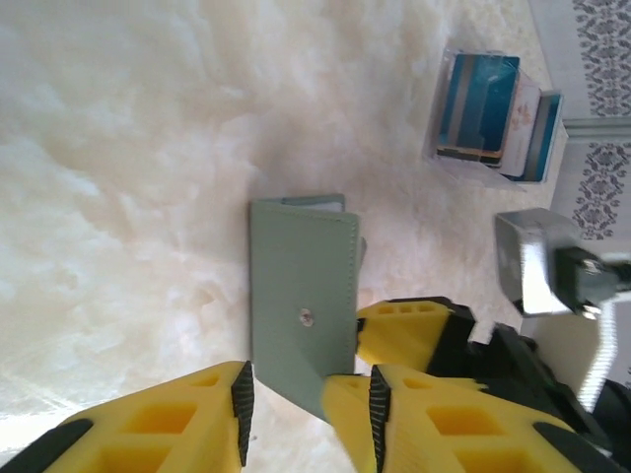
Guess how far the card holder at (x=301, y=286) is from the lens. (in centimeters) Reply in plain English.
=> Its depth is about 19.4 cm.
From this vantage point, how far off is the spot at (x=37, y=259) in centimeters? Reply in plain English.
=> Maybe 14.8 cm.
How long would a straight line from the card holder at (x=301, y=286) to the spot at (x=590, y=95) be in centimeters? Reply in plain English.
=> It's about 77.5 cm.
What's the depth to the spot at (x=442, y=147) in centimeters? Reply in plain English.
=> Roughly 35.4 cm.
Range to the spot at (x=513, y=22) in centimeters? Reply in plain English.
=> The spot at (x=513, y=22) sits about 46.5 cm away.
